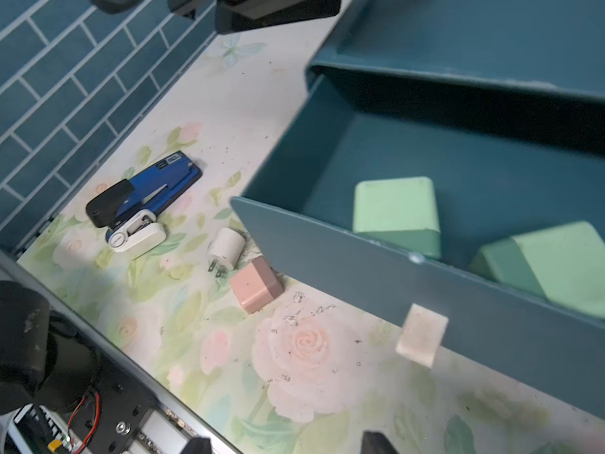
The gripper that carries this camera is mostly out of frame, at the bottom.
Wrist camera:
To get my fingers lined up with the white plug at [226, 248], which way and how far do I move sideways?
=> Left by 0.058 meters
The pink plug at [254, 285] closer than 0.4 meters to the fingertips?
=> Yes
from the fingertips, is the drawer at [541, 377] under 0.06 meters away
=> No
How far should I advance the hand so its fingertips are level with the stapler at [143, 192]?
=> 0.366 meters
